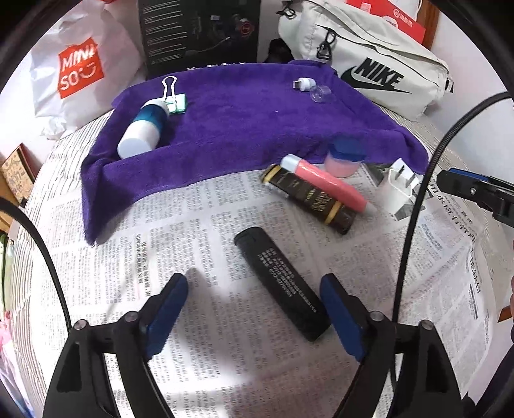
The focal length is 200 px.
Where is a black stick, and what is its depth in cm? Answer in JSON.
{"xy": [281, 283], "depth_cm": 10.9}
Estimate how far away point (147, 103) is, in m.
0.163
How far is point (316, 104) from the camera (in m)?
0.230
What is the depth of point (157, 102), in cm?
16.4
